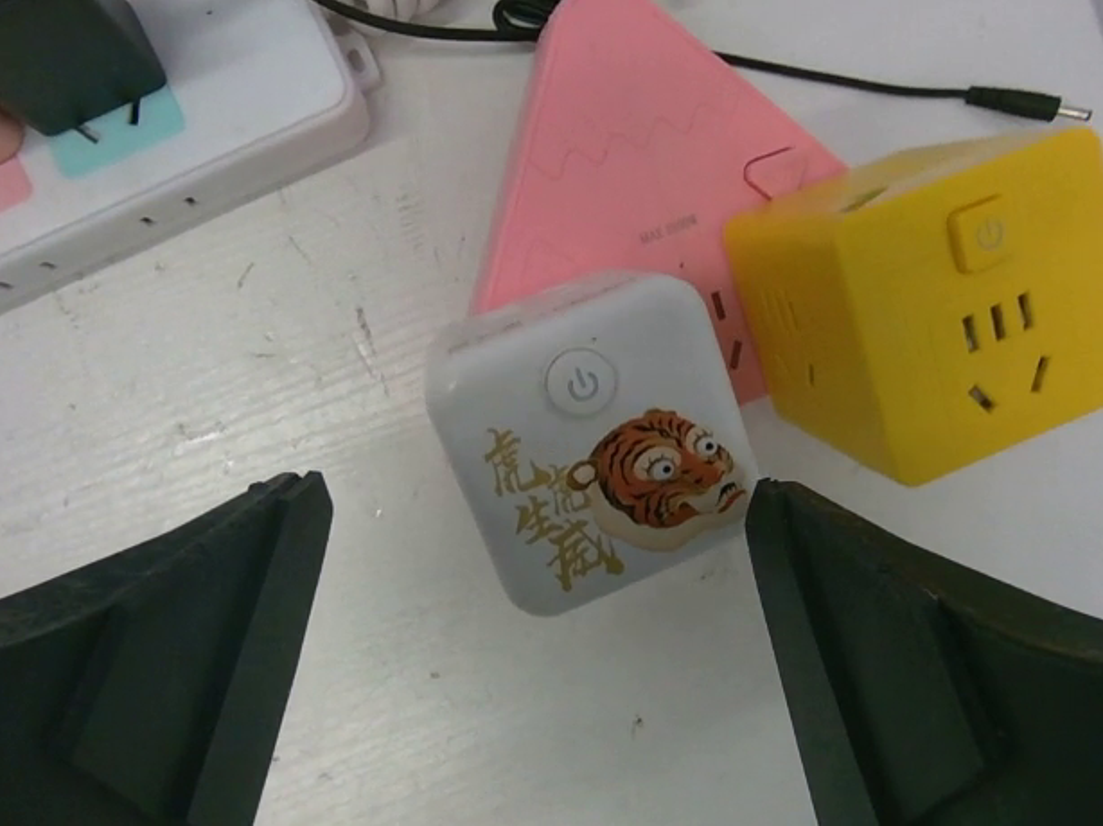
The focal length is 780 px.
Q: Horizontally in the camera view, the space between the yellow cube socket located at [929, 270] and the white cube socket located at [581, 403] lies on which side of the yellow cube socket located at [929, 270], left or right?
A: left
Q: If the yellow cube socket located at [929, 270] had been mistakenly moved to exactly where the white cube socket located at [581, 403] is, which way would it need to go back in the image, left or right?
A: right
